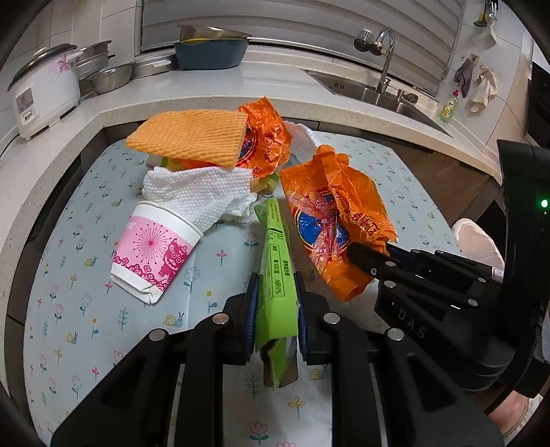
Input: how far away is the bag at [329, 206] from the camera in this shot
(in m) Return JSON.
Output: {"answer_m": 0.196}
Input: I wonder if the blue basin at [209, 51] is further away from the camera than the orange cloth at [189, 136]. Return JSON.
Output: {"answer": true}
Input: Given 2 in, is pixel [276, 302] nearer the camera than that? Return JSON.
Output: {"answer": false}
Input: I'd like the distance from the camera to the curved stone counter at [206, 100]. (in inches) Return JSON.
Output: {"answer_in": 13.5}
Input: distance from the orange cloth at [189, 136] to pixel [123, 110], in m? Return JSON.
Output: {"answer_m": 0.293}
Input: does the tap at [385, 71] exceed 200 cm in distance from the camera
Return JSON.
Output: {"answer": false}
